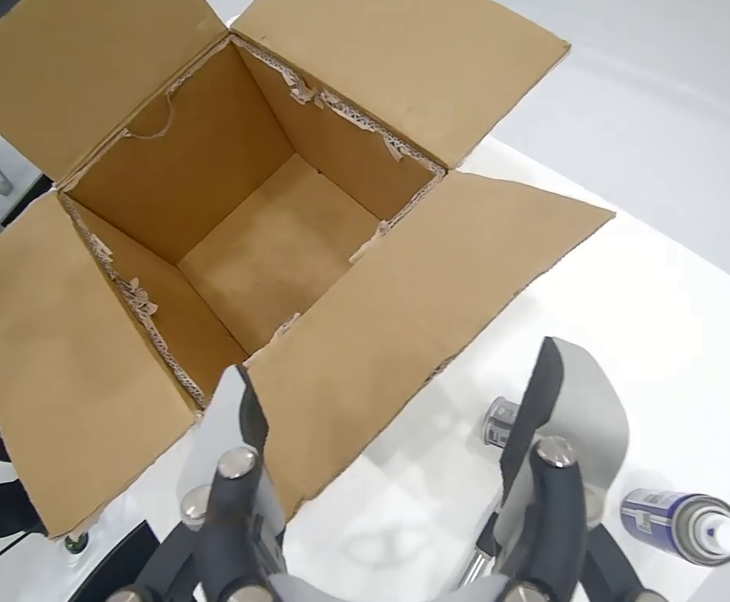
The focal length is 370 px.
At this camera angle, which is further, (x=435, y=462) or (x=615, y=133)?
(x=615, y=133)

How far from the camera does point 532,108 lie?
124.0cm

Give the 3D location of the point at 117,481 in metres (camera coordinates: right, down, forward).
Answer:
(-0.151, 0.111, 0.229)

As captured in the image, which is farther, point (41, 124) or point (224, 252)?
point (224, 252)

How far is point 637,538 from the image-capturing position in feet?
0.829

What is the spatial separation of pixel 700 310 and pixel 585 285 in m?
0.110

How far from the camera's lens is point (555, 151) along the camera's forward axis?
1.144 metres

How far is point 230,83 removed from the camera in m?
0.418

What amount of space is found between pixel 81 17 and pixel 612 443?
482 mm

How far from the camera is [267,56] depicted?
379mm

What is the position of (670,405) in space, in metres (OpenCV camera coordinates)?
(0.273, 0.094, 0.297)

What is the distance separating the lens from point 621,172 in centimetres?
104.4

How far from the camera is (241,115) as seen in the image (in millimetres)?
444

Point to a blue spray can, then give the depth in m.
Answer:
(684, 525), 0.193 m

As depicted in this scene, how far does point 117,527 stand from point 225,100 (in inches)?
29.39

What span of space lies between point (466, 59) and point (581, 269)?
0.225 meters

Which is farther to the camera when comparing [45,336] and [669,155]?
[669,155]

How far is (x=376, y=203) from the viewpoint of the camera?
0.420 metres
